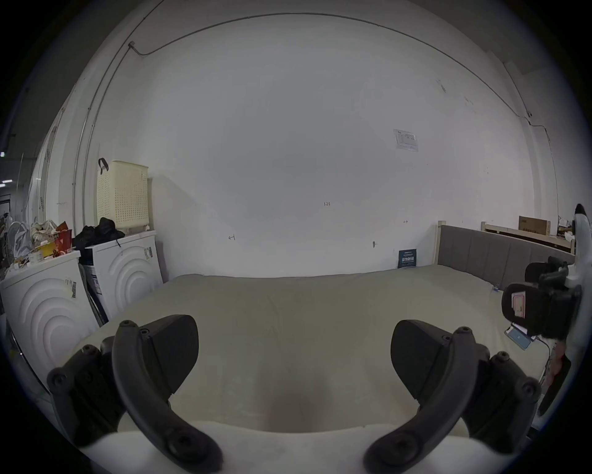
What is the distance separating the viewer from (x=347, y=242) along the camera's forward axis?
114.5 centimetres

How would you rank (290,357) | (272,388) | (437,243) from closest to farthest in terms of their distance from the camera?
(272,388)
(290,357)
(437,243)

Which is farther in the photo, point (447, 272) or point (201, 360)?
point (447, 272)

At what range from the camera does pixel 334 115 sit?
1006 millimetres

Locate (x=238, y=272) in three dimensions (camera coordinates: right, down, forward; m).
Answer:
(-0.403, 0.239, 1.159)

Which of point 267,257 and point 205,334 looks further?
point 267,257

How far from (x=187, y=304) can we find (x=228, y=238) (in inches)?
20.92

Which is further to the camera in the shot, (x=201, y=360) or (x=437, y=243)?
(x=437, y=243)

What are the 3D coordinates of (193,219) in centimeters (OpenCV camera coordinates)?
(-72.8, -13.2, 110.1)

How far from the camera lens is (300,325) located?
23.85 inches

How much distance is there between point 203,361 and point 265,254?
799 mm

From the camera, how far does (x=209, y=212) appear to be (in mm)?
1097

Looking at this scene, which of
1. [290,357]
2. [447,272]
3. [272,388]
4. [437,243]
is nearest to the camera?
[272,388]

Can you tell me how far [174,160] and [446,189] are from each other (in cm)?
220.3

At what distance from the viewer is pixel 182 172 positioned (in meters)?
1.045

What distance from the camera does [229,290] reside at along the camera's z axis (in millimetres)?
918

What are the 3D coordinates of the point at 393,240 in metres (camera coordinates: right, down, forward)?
(0.708, 0.022, 1.155)

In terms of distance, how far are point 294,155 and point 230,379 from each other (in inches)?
45.76

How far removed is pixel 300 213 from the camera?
111.0cm

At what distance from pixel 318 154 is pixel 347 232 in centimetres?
54.8

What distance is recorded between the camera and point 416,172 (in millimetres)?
1082

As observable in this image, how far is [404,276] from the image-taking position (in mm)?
973

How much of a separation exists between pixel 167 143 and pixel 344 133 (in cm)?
133.1
